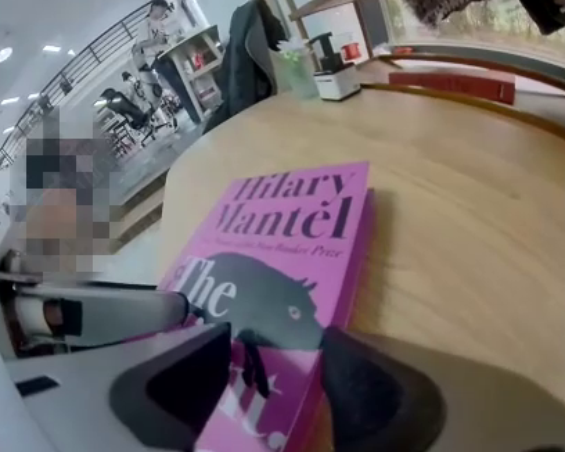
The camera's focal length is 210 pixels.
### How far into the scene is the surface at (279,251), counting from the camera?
5.0 inches

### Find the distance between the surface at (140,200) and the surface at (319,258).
80.1 inches

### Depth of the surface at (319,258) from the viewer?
4.5 inches

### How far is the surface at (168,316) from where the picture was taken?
4.6 inches

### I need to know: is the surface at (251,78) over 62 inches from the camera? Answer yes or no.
no

